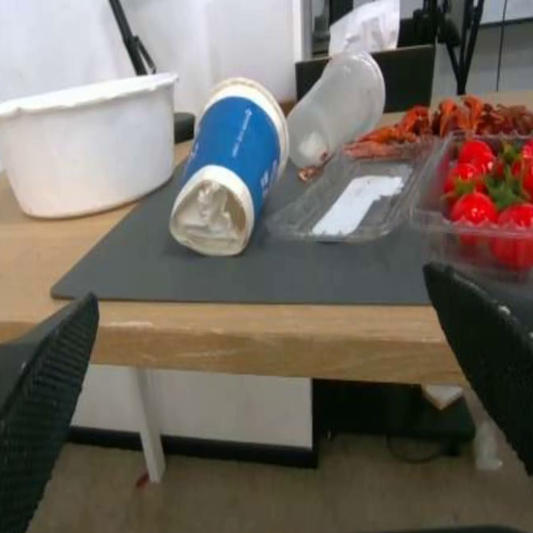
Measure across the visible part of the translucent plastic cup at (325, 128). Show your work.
Physical size ~ 15.7 cm
Edges: (297, 166), (376, 62)
Apparent size = sqrt((376 - 297)**2 + (166 - 62)**2) = 131 px
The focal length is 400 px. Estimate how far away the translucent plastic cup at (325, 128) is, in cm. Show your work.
Distance = focal length * physical size / apparent size = 400 * 15.7 / 131 = 47.9 cm
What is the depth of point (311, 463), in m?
1.118
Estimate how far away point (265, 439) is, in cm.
115.2
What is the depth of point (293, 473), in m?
1.116
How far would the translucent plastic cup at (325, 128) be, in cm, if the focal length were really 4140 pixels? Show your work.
Distance = focal length * physical size / apparent size = 4140 * 15.7 / 131 = 496.2 cm
